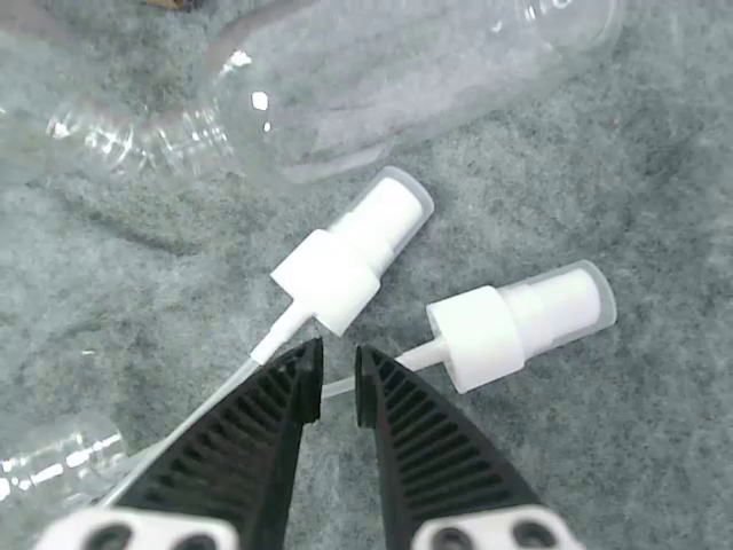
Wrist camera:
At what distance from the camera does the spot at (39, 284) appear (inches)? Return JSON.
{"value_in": 5.5}

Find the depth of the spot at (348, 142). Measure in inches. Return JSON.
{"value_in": 5.8}

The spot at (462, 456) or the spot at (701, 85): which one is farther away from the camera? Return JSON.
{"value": "spot at (701, 85)"}

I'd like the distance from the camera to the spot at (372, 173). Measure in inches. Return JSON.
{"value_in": 5.7}

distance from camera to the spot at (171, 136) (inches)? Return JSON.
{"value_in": 5.8}

